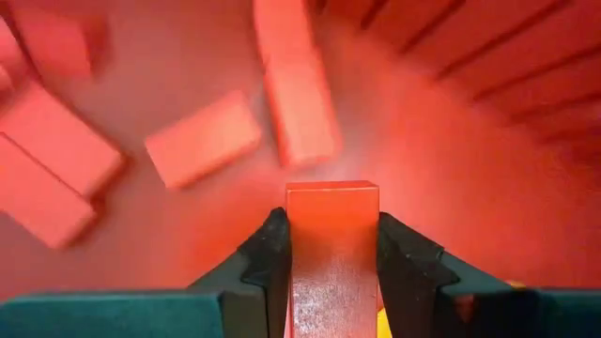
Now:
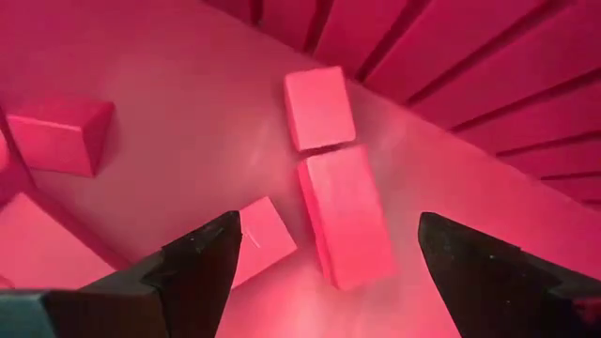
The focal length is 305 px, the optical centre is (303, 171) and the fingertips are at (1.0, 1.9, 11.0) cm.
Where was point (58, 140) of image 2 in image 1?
[64, 46]
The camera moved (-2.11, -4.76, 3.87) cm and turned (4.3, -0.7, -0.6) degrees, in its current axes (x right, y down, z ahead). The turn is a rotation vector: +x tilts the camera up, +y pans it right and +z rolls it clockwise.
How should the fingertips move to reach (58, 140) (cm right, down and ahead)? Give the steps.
Match in image 1: (64, 46)
Lens distortion: small
With the camera's turn undone = (64, 46) rotated by (-4.3, 0.7, 0.6) degrees = (77, 71)
Shift in y = 71 - 140 = -69 px
Pixels from centre = 71 - 171 = -100 px
Depth = (focal length · move down - pixels from centre · move ahead) / shift = (305 · (-4.76) - (-100) · 3.87) / (-69) = (-1451.8 - (-387)) / (-69) = -1064.8 / (-69) = 15.4 cm
Right of the camera = (x - centre x) · depth / focal length = (58 - 303) · 15.4 / 305 = -12.4 cm
Down from the camera = (y - centre y) · depth / focal length = (140 - 171) · 15.4 / 305 = -1.6 cm
Offset = (right, down, depth) - fingertips = (-12.4, -1.6, 15.4) - (1.0, 1.9, 11.0) = (-13.4, -3.5, 4.4) cm
Is that point where the fingertips would close? no
